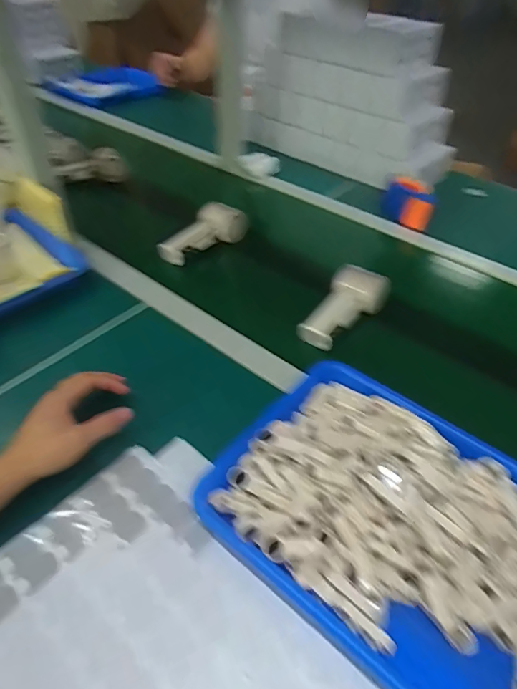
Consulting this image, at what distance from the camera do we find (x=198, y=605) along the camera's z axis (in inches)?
14.67

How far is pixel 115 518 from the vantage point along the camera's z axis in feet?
1.382

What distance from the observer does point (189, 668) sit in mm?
343

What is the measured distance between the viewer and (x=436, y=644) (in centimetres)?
35.2

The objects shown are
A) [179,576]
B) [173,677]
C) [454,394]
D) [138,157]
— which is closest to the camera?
[173,677]

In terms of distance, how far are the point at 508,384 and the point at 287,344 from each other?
1.139 feet

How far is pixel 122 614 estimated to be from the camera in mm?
366

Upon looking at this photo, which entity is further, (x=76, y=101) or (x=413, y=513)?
(x=76, y=101)

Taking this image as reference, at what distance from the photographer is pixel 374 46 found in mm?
841

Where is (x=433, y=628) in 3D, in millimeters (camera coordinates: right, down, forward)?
(142, 231, 361)

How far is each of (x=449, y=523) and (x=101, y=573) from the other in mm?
318

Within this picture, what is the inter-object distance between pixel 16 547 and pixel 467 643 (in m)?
0.392

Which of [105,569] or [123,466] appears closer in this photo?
[105,569]

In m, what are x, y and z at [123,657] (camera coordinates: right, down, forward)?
(-0.106, 0.245, 0.347)

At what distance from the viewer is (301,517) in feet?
1.292

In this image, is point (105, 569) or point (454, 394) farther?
point (454, 394)

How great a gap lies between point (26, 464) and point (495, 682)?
0.428 m

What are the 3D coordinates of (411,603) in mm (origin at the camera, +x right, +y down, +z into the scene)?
(127, 215, 368)

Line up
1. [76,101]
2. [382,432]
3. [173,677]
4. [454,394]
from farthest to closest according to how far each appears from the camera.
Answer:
[76,101] → [454,394] → [382,432] → [173,677]

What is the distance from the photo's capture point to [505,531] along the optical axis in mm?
403

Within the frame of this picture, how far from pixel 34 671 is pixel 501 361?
0.691 metres

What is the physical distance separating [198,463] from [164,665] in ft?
0.582

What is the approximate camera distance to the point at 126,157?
0.901m
